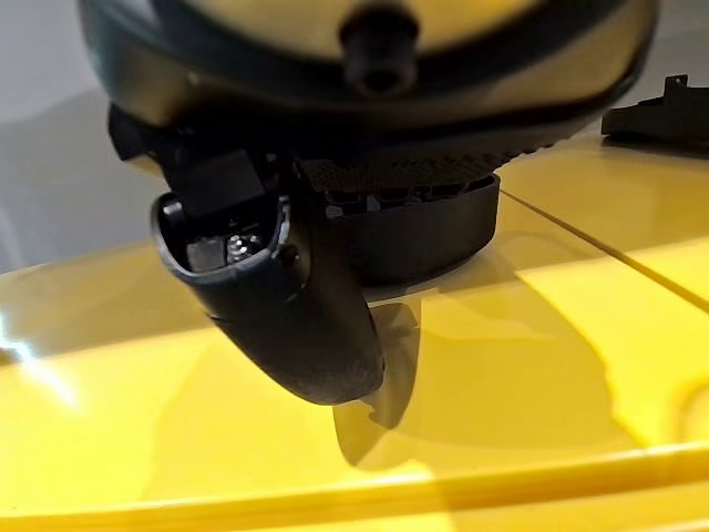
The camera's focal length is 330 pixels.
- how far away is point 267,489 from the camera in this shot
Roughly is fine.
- ~9 centimeters
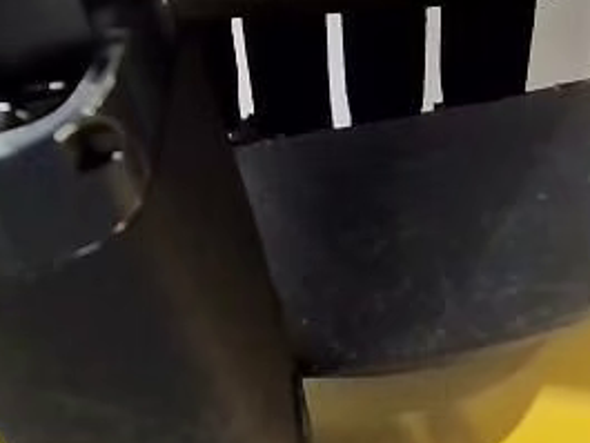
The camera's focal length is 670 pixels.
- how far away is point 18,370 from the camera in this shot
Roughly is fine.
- ~6 centimeters
